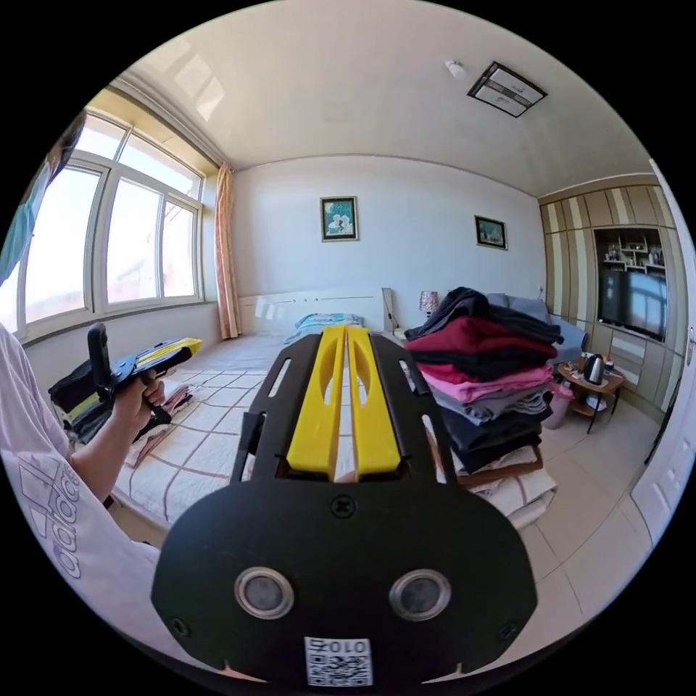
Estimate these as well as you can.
Along the viewing direction, how far away is the point at 481,370? Measure in meters. Format: JSON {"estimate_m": 0.29}
Check: the point at 265,290 nearer than 1 m to camera? Format: JSON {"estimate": false}
distance from camera to the point at 321,180? Measure in meters. Format: JSON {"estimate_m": 1.89}
Need depth of the point at 285,299 from the camera. Measure in meters. Format: JSON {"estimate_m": 2.29}
Please report the distance between the lens and the point at 293,283. Measure in meters. Format: JSON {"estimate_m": 2.25}
Could you check if the point at 376,199 is closer to the camera than 1 m? Format: JSON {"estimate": false}
Tell me how far into the scene the point at 472,282 sits, measured from the camera. Measure in meters. Format: JSON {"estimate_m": 2.16}
